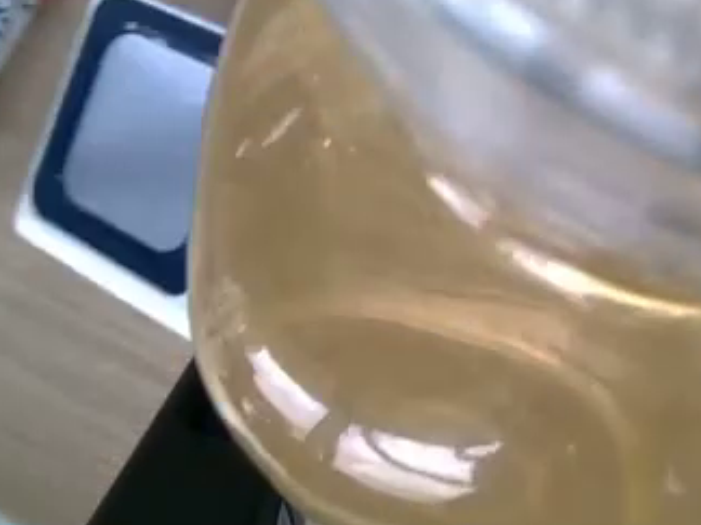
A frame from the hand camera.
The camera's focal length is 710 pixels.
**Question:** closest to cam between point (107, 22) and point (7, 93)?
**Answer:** point (107, 22)

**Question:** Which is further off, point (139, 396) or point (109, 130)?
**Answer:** point (139, 396)

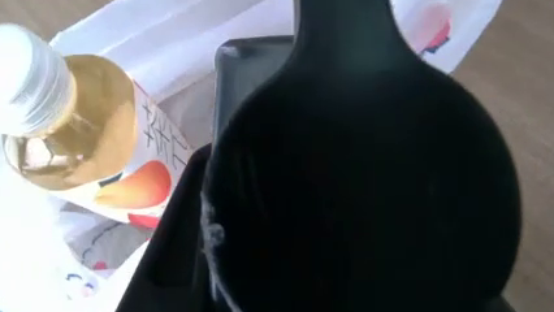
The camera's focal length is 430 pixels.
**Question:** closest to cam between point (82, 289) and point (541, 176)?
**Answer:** point (82, 289)

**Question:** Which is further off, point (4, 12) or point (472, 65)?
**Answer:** point (4, 12)

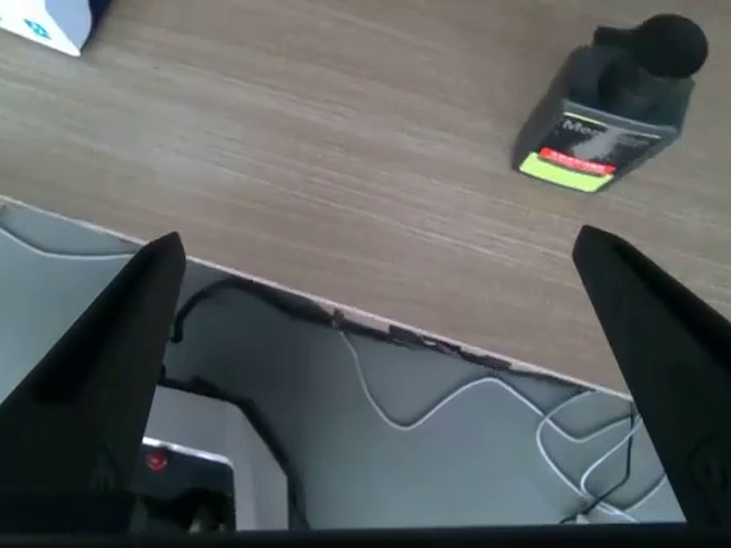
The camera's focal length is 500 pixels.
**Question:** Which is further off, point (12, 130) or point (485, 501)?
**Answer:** point (485, 501)

